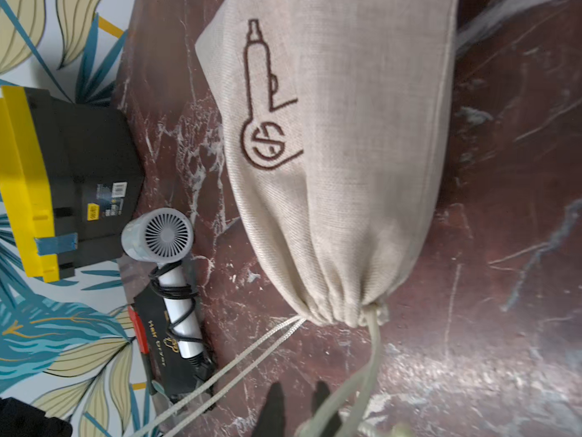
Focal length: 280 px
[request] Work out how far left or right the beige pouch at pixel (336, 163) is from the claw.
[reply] right: 1.4 cm
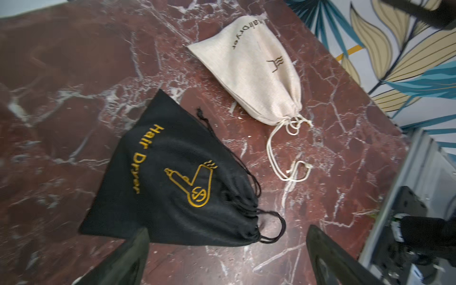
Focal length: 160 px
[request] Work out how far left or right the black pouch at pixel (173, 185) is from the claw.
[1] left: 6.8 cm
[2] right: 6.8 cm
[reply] 1
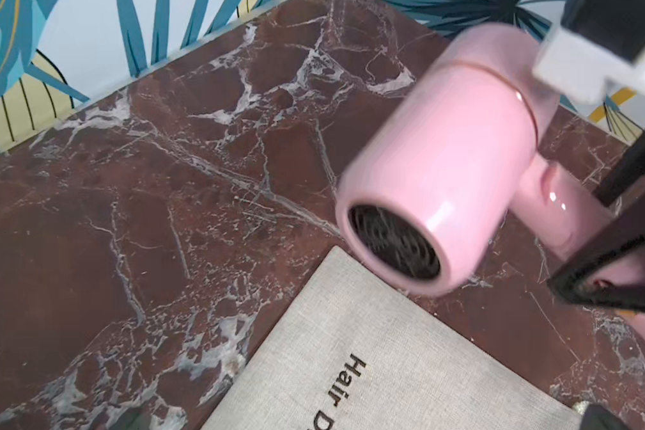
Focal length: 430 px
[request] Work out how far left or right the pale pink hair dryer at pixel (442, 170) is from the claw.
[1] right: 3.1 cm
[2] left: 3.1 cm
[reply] 1
